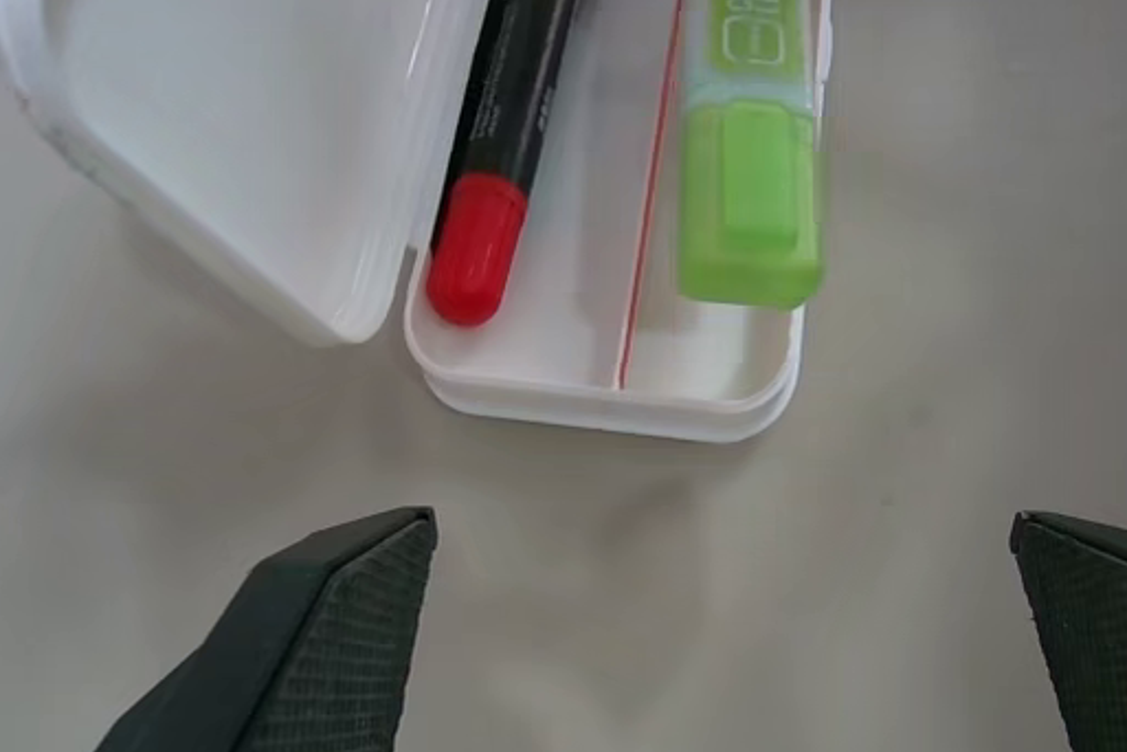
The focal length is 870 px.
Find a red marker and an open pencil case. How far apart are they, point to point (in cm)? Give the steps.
Red marker: at (508, 115), depth ~ 19.2 cm
Open pencil case: at (605, 390), depth ~ 18.3 cm
Difference across the image ~ 6.6 cm
Depth difference = 19.2 - 18.3 = 0.9 cm
Distance = sqrt(difference across the image**2 + depth difference**2) = sqrt(6.6**2 + 0.9**2) = 6.7 cm
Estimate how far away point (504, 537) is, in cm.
19.4
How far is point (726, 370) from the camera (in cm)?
19.3
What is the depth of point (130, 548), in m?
0.197
